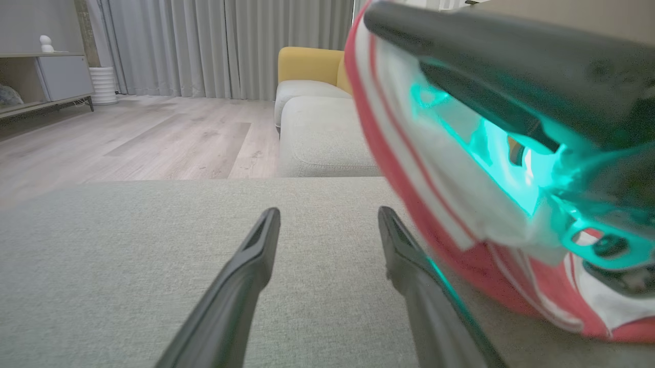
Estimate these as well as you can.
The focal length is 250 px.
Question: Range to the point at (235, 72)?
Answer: 318.7cm from the camera.

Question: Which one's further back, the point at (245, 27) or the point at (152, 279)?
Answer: Probably the point at (245, 27).

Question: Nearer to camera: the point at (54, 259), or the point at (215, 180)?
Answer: That would be the point at (54, 259).

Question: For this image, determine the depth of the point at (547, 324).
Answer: The camera is 19.1cm from the point at (547, 324).

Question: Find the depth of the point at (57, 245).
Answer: Its depth is about 23.3cm.

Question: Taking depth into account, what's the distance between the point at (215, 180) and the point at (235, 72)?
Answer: I'd say 335.0cm.

